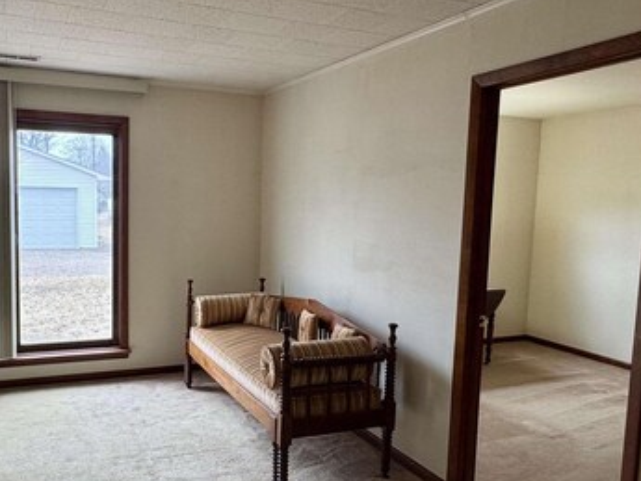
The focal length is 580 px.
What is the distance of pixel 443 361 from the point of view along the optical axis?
314 cm

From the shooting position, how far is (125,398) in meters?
4.20

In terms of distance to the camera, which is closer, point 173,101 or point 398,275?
point 398,275

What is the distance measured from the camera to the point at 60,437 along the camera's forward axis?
11.2ft

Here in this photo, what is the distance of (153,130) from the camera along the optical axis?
472 centimetres

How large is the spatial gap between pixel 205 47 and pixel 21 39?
111 centimetres

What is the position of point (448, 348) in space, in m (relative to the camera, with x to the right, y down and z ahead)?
(0.65, 0.56, 3.10)

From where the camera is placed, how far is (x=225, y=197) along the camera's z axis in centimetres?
508

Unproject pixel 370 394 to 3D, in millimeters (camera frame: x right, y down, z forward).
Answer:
(263, 854, 3229)

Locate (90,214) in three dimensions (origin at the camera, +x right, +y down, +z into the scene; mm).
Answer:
(-1941, -218, 4683)

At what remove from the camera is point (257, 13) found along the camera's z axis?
295 centimetres

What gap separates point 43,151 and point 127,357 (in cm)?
183

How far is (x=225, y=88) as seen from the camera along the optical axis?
4.93 meters

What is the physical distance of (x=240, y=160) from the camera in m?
5.11

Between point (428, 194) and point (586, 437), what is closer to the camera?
point (428, 194)

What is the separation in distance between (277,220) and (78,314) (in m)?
1.89

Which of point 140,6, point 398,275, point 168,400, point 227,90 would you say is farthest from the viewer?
point 227,90

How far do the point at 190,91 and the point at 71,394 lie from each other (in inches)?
104

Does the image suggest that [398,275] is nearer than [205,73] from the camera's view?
Yes

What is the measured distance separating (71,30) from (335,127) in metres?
1.81

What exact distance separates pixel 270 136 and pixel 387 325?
221cm

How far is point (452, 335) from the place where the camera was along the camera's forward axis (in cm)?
307

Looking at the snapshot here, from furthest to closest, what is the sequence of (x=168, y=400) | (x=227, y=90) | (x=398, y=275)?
(x=227, y=90) > (x=168, y=400) > (x=398, y=275)
